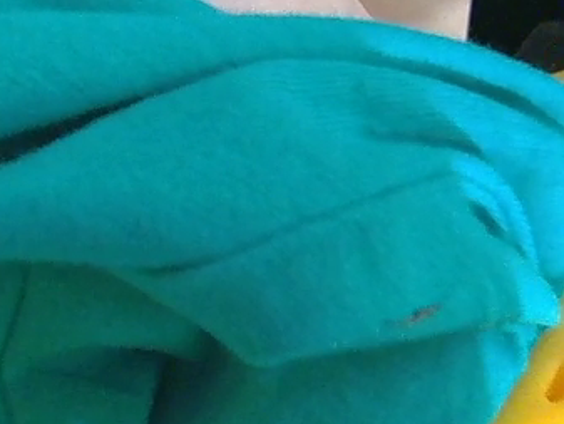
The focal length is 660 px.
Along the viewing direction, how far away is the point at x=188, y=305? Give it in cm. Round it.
7 cm
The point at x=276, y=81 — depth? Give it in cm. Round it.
7 cm
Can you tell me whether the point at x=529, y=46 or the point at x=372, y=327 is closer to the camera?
the point at x=372, y=327
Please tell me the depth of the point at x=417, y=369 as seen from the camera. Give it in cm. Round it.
7 cm
